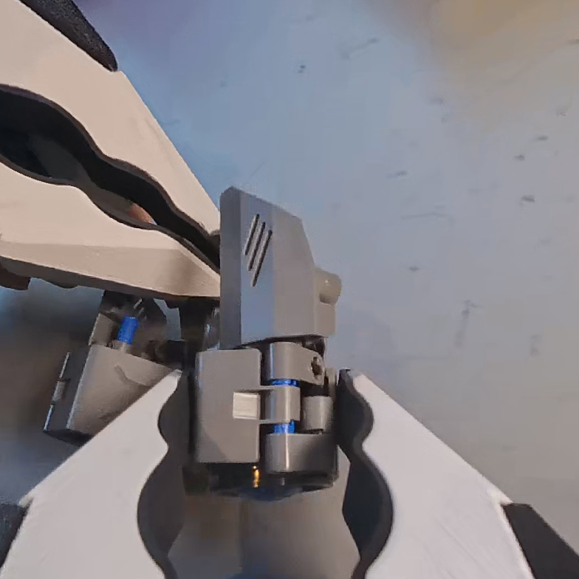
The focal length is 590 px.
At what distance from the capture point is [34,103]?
0.169 metres

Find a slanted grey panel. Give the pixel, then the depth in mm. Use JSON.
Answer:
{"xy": [269, 263], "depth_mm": 132}

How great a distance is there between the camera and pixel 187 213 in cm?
17.2

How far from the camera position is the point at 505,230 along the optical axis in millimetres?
207

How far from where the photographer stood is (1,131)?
0.616 ft
